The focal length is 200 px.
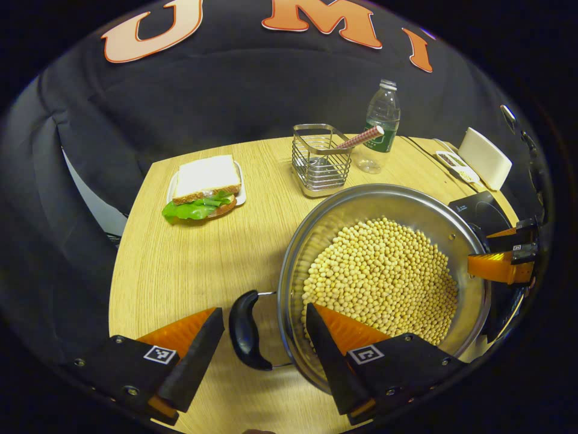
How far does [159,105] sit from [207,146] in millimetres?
227

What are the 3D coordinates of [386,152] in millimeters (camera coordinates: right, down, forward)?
(206, -148, 343)

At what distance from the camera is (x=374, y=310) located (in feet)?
0.59

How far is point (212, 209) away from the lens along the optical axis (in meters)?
0.26

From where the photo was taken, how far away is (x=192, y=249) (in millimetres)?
247

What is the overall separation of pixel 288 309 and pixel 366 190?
17.3cm

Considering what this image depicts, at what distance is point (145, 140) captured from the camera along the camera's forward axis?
455mm

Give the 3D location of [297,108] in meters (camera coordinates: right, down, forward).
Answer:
(0.039, -0.363, 0.487)

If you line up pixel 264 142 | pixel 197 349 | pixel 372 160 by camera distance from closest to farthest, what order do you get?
1. pixel 197 349
2. pixel 372 160
3. pixel 264 142

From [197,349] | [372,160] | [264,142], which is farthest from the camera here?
[264,142]

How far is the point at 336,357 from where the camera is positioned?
0.239 ft

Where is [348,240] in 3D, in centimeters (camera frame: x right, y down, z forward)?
(7.8, 3.3, 24.2)

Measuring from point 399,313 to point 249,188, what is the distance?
0.32 meters

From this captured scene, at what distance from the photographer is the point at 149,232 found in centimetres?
26.2

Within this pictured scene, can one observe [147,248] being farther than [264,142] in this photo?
No

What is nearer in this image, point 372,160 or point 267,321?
point 267,321

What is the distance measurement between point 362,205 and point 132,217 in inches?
15.68

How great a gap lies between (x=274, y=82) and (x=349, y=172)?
0.35m

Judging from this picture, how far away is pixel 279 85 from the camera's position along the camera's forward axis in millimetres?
416

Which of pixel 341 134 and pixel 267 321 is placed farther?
pixel 341 134

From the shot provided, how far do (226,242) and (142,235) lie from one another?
0.520ft

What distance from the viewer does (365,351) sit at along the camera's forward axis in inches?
2.60

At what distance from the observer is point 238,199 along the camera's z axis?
0.30 m
